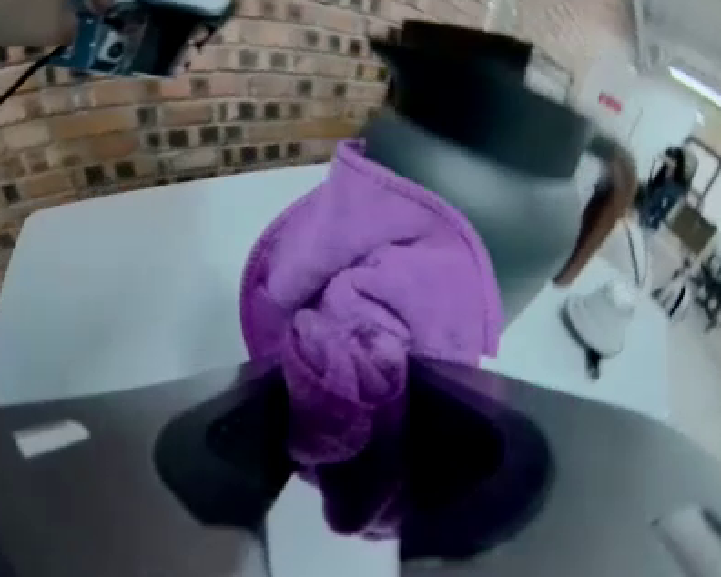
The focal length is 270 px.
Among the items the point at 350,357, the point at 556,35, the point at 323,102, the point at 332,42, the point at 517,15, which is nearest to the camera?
the point at 350,357

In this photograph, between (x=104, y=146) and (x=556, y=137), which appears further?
(x=104, y=146)

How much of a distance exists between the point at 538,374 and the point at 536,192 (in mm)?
220

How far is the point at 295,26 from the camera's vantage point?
43.7 centimetres

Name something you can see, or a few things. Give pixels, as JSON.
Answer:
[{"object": "cloth", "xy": [361, 306]}]

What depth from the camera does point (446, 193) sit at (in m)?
0.097

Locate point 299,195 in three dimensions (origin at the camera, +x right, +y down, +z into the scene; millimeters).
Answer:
(-84, -125, 354)

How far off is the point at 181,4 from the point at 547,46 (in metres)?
1.787

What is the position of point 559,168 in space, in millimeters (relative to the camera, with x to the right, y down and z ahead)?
(87, -48, 96)

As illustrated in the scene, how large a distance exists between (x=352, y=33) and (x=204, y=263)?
2.267 feet

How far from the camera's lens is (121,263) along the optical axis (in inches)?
8.43

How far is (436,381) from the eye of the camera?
81 mm

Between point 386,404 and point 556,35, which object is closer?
point 386,404

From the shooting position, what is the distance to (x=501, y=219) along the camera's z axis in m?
0.097

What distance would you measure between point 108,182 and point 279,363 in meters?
0.714

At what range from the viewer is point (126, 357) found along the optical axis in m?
0.170

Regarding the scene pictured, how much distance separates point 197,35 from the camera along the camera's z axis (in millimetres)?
151

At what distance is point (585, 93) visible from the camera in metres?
0.935
